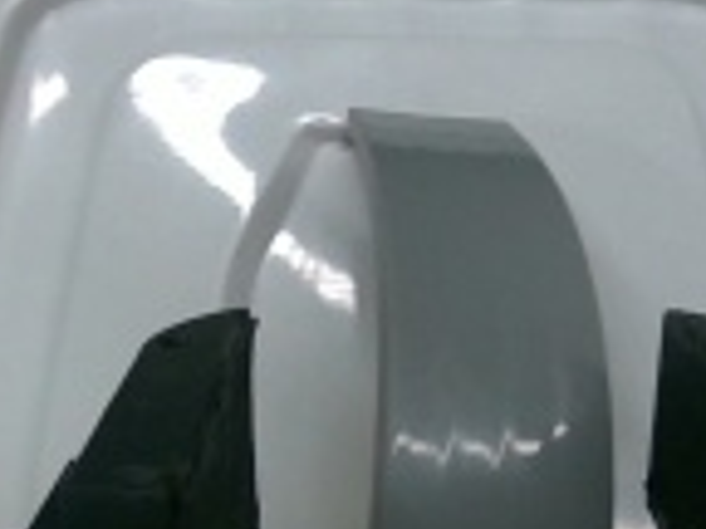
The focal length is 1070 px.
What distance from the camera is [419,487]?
0.099 meters

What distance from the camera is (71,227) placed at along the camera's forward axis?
0.251 meters

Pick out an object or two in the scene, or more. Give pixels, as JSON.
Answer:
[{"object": "grey strap handle", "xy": [482, 374]}]

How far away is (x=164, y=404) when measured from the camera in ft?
0.286

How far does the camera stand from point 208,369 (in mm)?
93

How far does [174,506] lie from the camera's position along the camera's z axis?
7.3 centimetres
